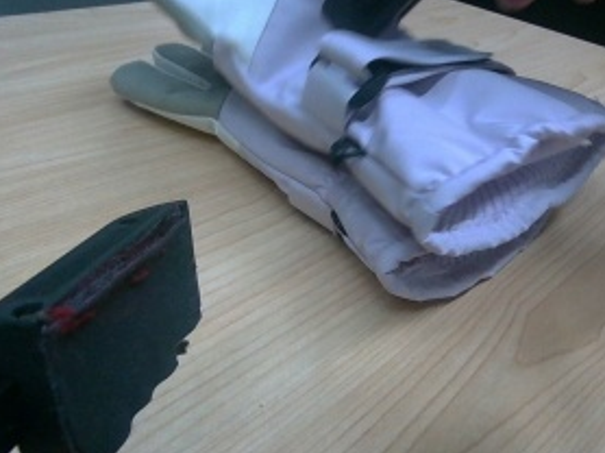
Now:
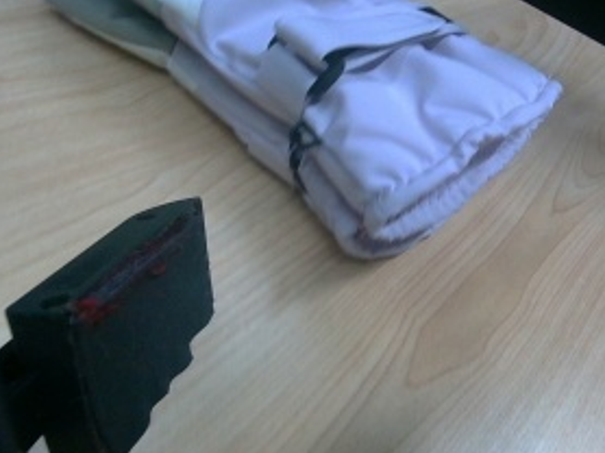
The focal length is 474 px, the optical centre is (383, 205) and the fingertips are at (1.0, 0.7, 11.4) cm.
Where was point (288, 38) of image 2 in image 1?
[331, 53]
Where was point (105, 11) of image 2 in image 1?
[162, 89]
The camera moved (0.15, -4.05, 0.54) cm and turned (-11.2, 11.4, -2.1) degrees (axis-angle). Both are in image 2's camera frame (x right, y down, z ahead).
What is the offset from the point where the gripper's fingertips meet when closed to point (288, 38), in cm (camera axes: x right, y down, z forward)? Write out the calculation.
In image 1: (331, 53)
Lens distortion: small
Corrected for the turn = (331, 53) rotated by (11.2, -11.4, 2.1) degrees = (231, -72)
Shift in y = -72 - 38 = -110 px
Pixels from centre = -72 - 205 = -277 px
Depth = (focal length * move down - pixels from centre * move ahead) / shift = (474 * (-4.05) - (-277) * 0.54) / (-110) = (-1919.7 - (-149.58)) / (-110) = -1770.12 / (-110) = 16.1 cm
Right of the camera = (x - centre x) * depth / focal length = (288 - 383) * 16.1 / 474 = -3.2 cm
Down from the camera = (y - centre y) * depth / focal length = (38 - 205) * 16.1 / 474 = -5.7 cm
From the fingertips = (right, down, depth) - fingertips = (-3.2, -5.7, 16.1) - (1.0, 0.7, 11.4) = (-4.2, -6.4, 4.7) cm
Between the fingers? no
